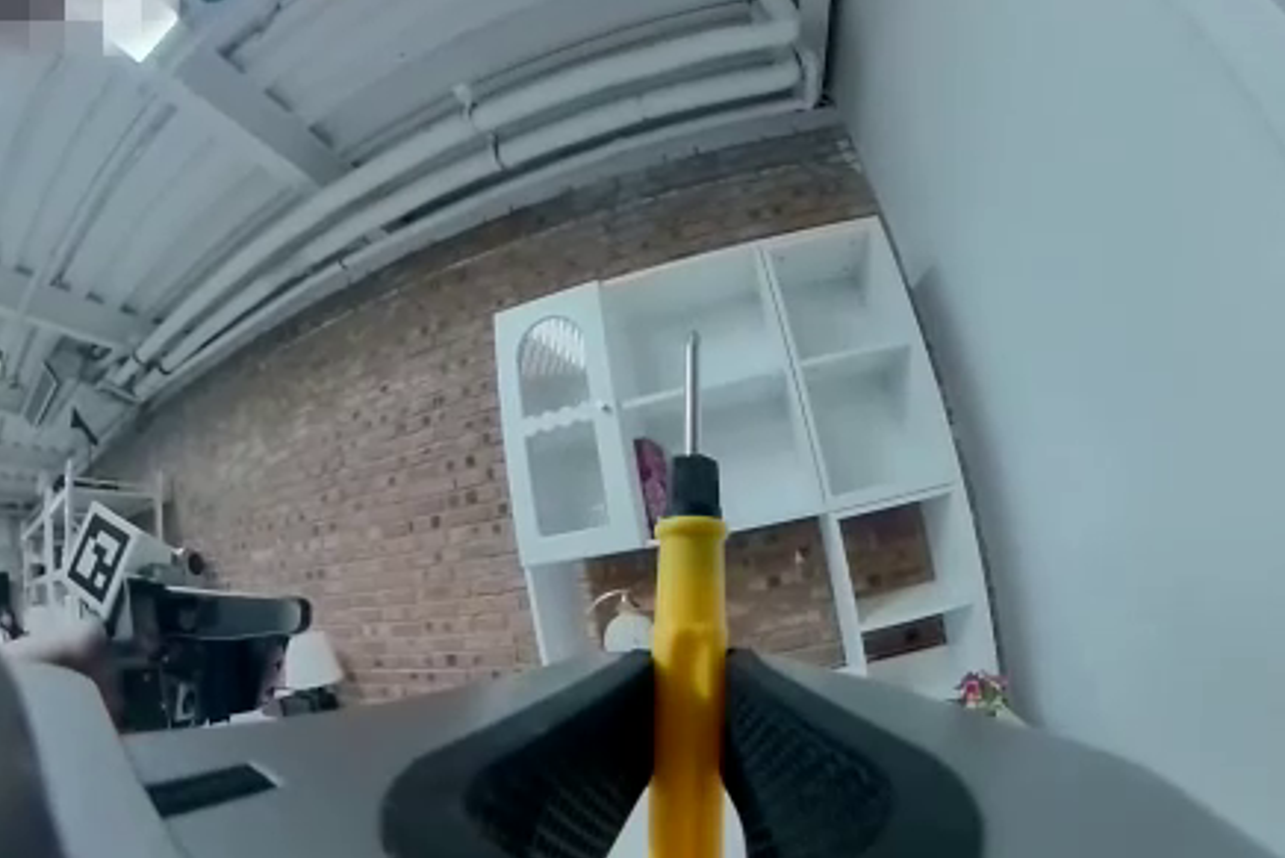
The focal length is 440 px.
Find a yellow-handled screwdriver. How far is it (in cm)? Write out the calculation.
Position in the image: (691, 588)
Opposite edges: (655, 621), (726, 622)
Size in the image = √((726 − 655)² + (622 − 621)²) = 71 px
Real size ≈ 1.8 cm
Distance = focal length × real size / size in the image = 440 × 1.8 / 71 = 11.2 cm
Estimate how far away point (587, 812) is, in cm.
7.6
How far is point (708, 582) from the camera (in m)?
0.111
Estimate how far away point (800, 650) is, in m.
1.184
